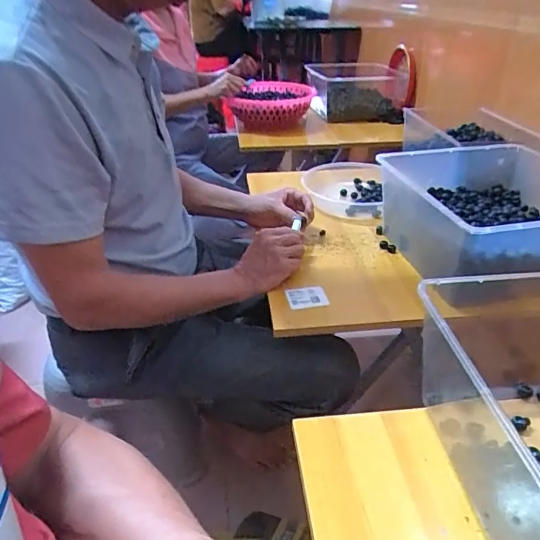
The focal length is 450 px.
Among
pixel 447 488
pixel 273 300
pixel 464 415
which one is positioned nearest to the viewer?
pixel 447 488

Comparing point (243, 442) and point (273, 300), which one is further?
point (243, 442)

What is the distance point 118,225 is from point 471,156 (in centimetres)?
64.7

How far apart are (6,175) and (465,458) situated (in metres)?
0.559

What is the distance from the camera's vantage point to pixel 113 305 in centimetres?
58.0

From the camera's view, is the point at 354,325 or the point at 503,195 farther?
the point at 503,195

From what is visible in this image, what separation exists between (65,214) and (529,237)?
0.593 meters

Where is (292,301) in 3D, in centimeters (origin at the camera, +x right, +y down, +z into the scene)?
(3.4, 4.8, 68.4)

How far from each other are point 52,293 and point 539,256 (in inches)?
25.76

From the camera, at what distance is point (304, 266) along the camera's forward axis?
2.505ft

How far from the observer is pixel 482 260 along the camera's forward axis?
0.625 metres

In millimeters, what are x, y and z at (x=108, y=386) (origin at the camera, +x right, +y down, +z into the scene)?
(-257, 186, 721)

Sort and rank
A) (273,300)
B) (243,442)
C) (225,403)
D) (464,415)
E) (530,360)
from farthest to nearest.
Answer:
(243,442), (225,403), (273,300), (530,360), (464,415)

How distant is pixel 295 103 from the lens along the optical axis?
1333 mm

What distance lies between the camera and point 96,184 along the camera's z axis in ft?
1.768

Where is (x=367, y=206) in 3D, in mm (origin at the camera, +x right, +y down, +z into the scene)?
(196, -128, 905)

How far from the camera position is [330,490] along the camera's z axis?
42.7 centimetres

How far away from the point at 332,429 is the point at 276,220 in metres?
0.411

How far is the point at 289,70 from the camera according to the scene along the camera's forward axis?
2.309 meters

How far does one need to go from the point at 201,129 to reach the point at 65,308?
104.7cm

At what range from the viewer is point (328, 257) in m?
0.798

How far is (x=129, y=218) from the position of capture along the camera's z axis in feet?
2.126

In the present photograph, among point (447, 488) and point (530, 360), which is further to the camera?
point (530, 360)
